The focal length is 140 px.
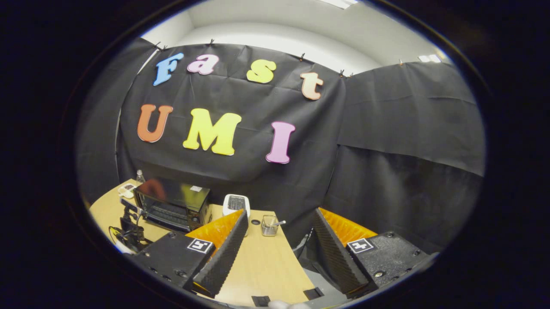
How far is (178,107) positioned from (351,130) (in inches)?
49.17

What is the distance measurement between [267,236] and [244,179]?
17.73 inches

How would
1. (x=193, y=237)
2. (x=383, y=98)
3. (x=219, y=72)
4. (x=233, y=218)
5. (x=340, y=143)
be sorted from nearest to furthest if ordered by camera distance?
(x=193, y=237) < (x=233, y=218) < (x=383, y=98) < (x=219, y=72) < (x=340, y=143)

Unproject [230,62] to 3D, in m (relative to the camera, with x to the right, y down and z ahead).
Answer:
(-0.350, -0.815, 0.750)

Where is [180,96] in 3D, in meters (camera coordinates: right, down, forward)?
(-0.667, -0.479, 0.682)

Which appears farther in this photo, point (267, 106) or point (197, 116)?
point (267, 106)

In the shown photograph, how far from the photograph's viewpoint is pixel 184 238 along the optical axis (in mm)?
63

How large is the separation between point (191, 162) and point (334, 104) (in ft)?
4.01

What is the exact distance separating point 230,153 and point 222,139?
0.12m

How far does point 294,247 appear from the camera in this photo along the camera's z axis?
1120 millimetres

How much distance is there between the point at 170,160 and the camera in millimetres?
726

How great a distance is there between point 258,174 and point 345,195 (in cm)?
62.1

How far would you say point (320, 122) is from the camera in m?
1.01

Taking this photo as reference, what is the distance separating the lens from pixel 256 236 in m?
0.58

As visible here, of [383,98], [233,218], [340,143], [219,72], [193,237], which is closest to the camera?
[193,237]

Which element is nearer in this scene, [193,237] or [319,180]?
[193,237]

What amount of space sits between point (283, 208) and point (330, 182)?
44.5cm

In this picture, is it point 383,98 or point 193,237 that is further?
point 383,98

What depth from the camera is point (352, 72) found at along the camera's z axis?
41.59 inches

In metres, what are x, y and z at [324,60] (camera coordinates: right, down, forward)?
(0.474, -1.127, 0.997)

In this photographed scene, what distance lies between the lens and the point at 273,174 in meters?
0.95

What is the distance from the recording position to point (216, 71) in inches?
28.79

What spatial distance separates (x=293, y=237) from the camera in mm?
1085
